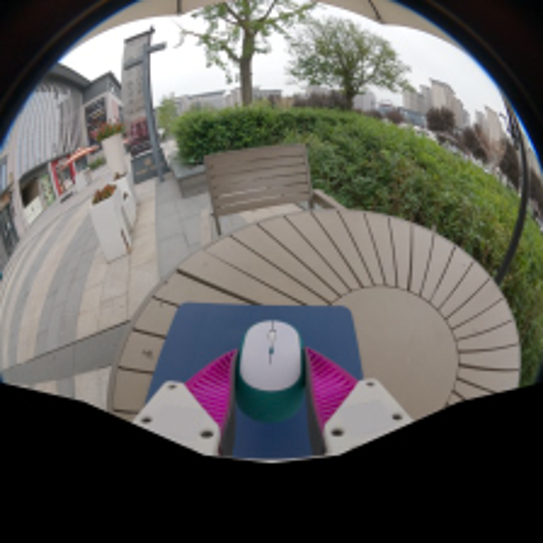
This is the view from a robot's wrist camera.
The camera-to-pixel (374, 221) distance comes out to 48.2 cm.
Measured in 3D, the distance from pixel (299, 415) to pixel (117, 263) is 210.3 cm.
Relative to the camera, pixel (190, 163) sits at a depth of 268.6 cm.
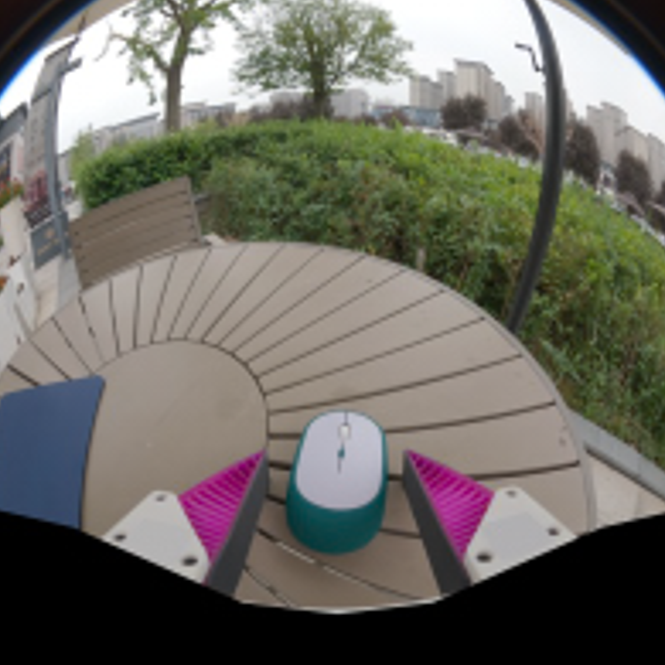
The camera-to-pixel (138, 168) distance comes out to 221.4 cm.
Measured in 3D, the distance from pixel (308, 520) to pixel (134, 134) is 496.9 cm.
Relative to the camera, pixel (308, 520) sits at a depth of 13.9 cm.
